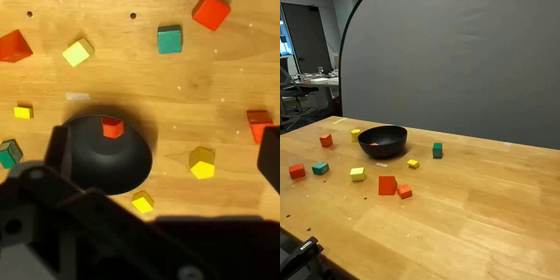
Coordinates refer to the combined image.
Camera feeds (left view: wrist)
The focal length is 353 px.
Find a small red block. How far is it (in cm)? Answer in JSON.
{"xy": [113, 129], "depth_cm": 57.8}
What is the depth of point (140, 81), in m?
0.577
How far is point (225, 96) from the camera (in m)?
0.568
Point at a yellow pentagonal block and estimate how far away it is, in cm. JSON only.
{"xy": [202, 164], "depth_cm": 59.3}
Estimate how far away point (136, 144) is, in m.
0.637
